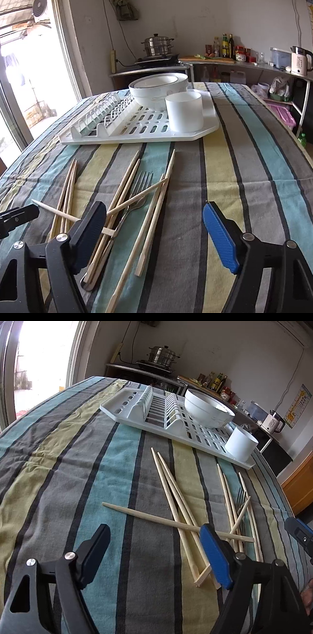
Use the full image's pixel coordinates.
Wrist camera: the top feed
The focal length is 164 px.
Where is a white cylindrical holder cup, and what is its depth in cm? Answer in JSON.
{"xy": [184, 113], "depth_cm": 26.8}
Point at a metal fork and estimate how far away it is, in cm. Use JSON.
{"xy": [142, 203], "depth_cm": 20.4}
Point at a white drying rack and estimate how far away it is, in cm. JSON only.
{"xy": [128, 133], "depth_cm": 33.5}
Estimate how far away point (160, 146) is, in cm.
28.9
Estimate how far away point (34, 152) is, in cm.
37.5
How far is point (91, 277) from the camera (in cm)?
12.9
